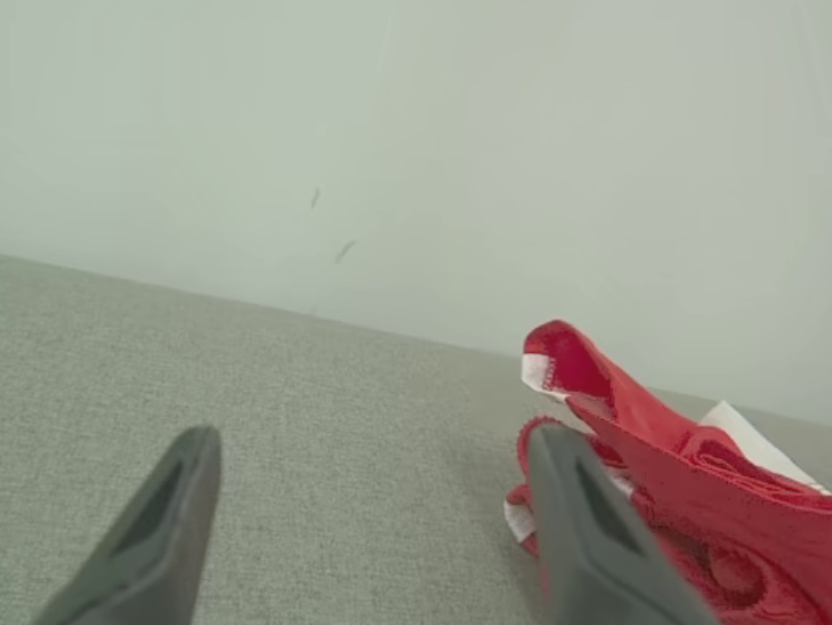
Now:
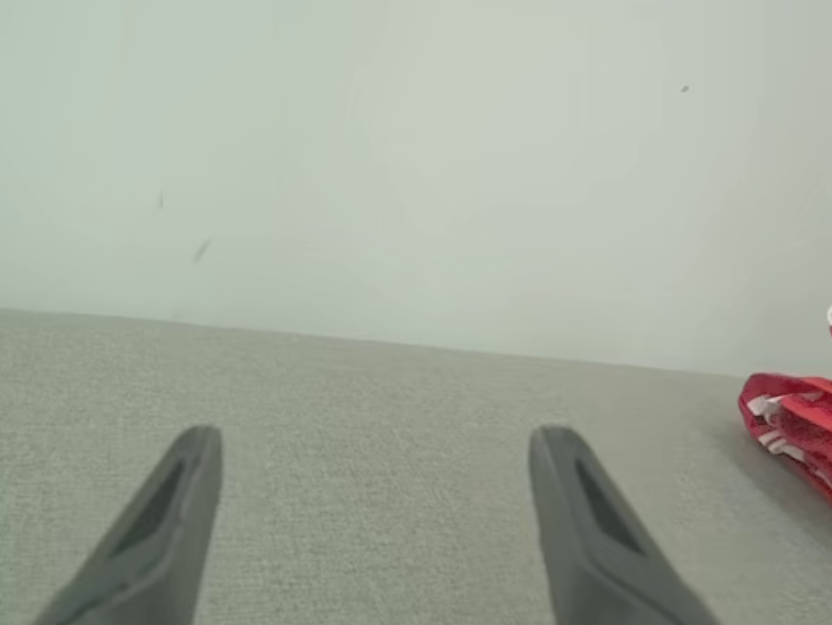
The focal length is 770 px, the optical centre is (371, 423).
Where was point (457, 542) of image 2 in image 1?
hidden
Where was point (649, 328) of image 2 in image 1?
[780, 376]
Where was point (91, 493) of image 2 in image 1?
[260, 473]
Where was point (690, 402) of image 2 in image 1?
[830, 456]
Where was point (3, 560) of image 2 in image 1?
hidden
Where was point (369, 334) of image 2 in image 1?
[497, 351]
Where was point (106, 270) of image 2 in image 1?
[255, 261]
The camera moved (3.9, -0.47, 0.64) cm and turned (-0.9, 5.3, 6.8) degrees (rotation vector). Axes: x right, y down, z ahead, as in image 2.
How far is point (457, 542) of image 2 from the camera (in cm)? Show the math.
Match in image 1: hidden, so can't triangulate
Depth ≈ 32.8 cm
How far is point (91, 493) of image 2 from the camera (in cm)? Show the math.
Match in image 1: (260, 473)
Lens distortion: small
Without the rotation = (260, 473) rotated by (0.9, -5.3, -6.8) degrees = (193, 479)
Parallax in x = 193 - 91 = 102 px
Pixels from centre = 193 - 371 = -178 px
Depth = (focal length * move right - pixels from centre * move ahead) / parallax = (770 * 3.9 - (-178) * 0.64) / 102 = (3003 - (-113.92)) / 102 = 3116.92 / 102 = 30.6 cm
